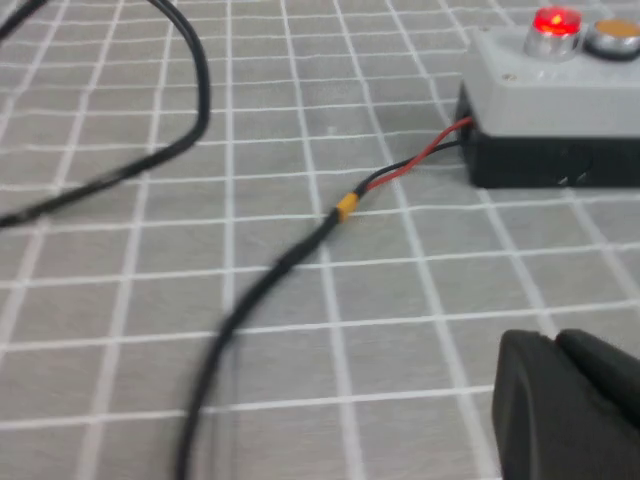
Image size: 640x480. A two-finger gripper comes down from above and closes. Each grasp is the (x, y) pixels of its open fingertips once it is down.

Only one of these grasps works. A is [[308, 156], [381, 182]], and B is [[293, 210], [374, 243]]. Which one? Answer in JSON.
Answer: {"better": "B", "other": "slips"}

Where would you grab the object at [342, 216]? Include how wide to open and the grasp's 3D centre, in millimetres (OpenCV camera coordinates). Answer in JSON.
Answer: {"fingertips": [[313, 214], [353, 237]], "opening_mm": 28, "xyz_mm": [10, -12, 322]}

